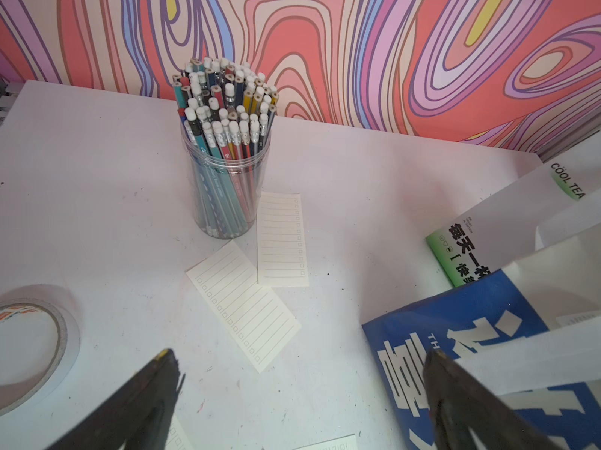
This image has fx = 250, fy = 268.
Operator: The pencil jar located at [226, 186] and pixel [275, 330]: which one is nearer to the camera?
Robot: The pencil jar located at [226, 186]
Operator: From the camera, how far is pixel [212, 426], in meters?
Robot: About 0.253 meters
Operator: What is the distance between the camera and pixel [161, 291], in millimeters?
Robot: About 294 millimeters
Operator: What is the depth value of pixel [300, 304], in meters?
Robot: About 0.332 meters
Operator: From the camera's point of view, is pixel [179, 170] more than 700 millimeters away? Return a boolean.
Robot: False
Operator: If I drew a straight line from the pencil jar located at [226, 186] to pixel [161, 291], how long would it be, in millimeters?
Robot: About 146 millimeters
